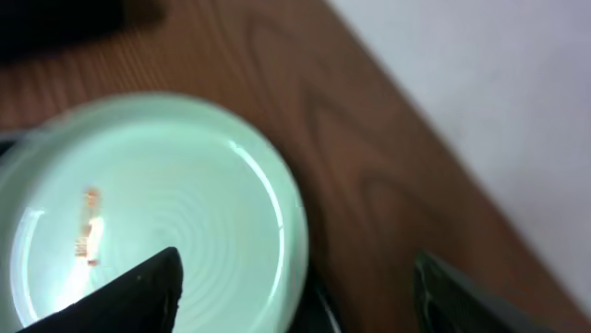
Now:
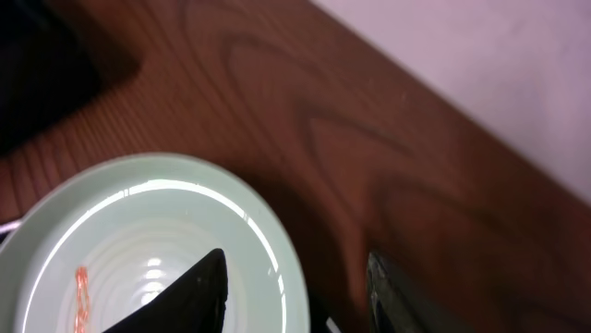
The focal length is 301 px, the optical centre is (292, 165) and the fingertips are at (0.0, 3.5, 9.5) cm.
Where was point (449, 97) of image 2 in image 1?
[430, 117]
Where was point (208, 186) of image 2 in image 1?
[230, 139]
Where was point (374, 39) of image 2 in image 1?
[381, 55]
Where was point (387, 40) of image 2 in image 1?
[393, 58]
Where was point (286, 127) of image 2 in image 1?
[295, 108]
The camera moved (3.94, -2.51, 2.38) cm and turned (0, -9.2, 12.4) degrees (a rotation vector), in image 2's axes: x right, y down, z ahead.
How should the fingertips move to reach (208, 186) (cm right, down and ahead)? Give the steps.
Match in image 1: (230, 139)
Lens distortion: small
Corrected for the turn = (230, 139) rotated by (0, 9.2, -12.4) degrees = (275, 148)
Parallax in x = 275 − 208 = 67 px
Pixels from centre = 275 − 292 = -17 px
Depth = (focal length × move right − pixels from centre × move ahead) ÷ parallax = (301 × 3.94 − (-17) × 2.38) ÷ 67 = (1185.94 − (-40.46)) ÷ 67 = 1226.4 ÷ 67 = 18.3 cm
Right of the camera = (x − centre x) × depth ÷ focal length = (208 − 292) × 18.3 ÷ 301 = -5.1 cm
Down from the camera = (y − centre y) × depth ÷ focal length = (186 − 165) × 18.3 ÷ 301 = 1.3 cm
From the fingertips = (right, down, depth) − fingertips = (-5.1, 1.3, 18.3) − (0.0, 3.5, 9.5) = (-5.1, -2.2, 8.8) cm
If I closed now, would that point be between the fingertips? no
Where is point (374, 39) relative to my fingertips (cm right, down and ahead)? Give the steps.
Match in image 1: (381, 55)
Lens distortion: small
Corrected for the turn = (381, 55) rotated by (0, 9.2, -12.4) degrees = (408, 26)
Parallax in x = 408 − 374 = 34 px
Pixels from centre = 408 − 292 = 116 px
Depth = (focal length × move right − pixels from centre × move ahead) ÷ parallax = (301 × 3.94 − 116 × 2.38) ÷ 34 = (1185.94 − 276.08) ÷ 34 = 909.86 ÷ 34 = 26.8 cm
Right of the camera = (x − centre x) × depth ÷ focal length = (374 − 292) × 26.8 ÷ 301 = 7.3 cm
Down from the camera = (y − centre y) × depth ÷ focal length = (39 − 165) × 26.8 ÷ 301 = -11.2 cm
From the fingertips = (right, down, depth) − fingertips = (7.3, -11.2, 26.8) − (0.0, 3.5, 9.5) = (7.3, -14.7, 17.3) cm
If I closed now, would that point be between the fingertips? no
